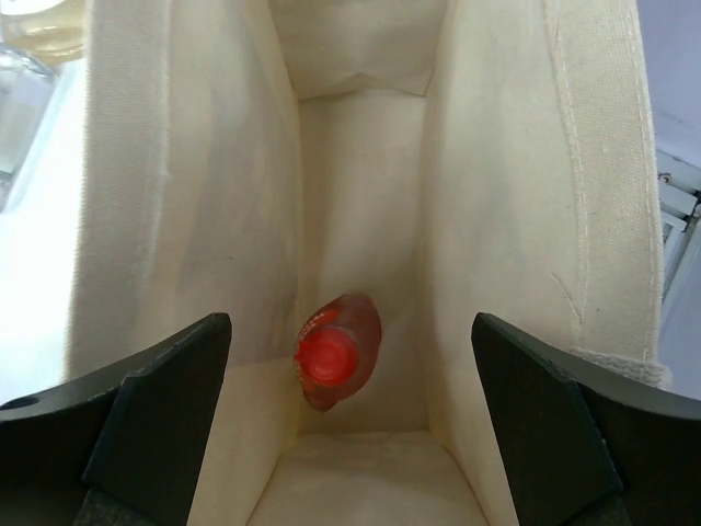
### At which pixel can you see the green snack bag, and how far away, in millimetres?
Not in frame

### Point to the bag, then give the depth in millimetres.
(493, 220), 188mm

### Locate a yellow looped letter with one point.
No yellow looped letter visible

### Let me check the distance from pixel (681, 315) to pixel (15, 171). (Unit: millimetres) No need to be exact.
703

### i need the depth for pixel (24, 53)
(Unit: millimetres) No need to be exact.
425

